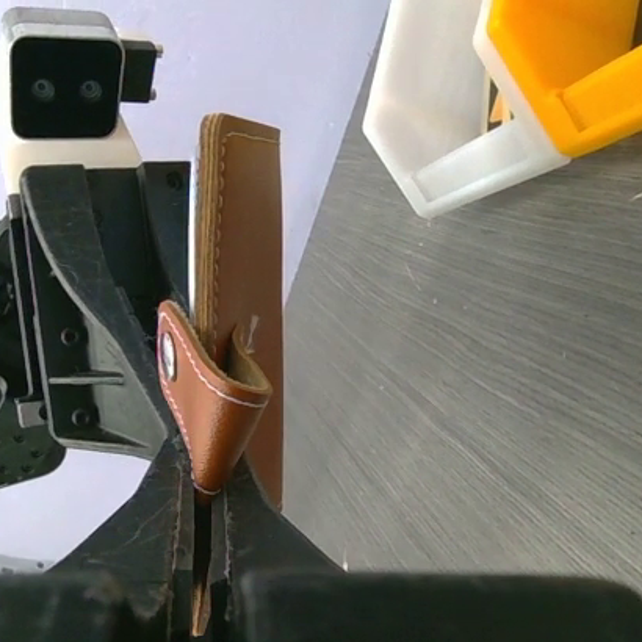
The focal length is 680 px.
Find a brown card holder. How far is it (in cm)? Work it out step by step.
Position in the image: (220, 353)
Edge pixels: (220, 115), (220, 486)
Apparent size = 486 − 115 = 371 px
Actual size ≈ 6.4 cm
Depth = focal length × actual size / apparent size = 680 × 6.4 / 371 = 11.7 cm
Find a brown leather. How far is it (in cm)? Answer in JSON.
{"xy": [215, 395], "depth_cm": 10.6}
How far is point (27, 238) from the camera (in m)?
0.244
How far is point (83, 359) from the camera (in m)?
0.242
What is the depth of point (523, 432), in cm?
32.2
